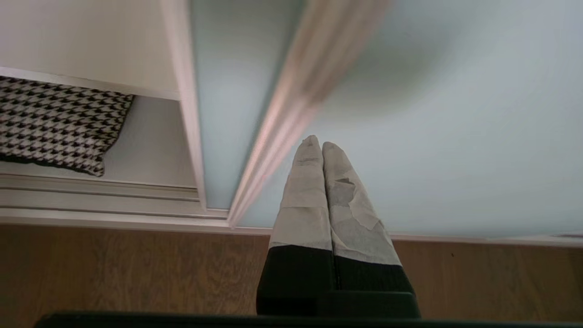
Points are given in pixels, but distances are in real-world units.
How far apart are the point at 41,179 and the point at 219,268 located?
49.2cm

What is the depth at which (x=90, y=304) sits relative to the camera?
70.0 cm

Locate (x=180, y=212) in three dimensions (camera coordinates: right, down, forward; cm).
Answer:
(-29.7, 12.2, 76.7)

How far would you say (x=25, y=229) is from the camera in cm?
71.7

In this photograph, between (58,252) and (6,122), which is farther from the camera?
(58,252)

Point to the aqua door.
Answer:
(455,137)

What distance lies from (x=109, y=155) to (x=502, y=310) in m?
1.423

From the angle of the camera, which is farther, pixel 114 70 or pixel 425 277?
pixel 425 277

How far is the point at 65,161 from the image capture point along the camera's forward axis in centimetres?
61.4

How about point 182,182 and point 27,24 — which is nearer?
point 27,24

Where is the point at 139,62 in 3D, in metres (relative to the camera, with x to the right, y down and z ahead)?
(-0.171, -0.115, 0.323)

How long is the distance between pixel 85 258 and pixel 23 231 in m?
0.158

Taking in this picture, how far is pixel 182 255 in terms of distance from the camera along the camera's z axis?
80.5 centimetres

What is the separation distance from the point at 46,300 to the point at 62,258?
0.316 ft

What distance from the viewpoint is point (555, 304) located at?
3.803ft

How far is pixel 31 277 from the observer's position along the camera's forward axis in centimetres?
69.0

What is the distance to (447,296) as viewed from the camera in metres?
1.035

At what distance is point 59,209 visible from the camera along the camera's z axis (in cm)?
68.9
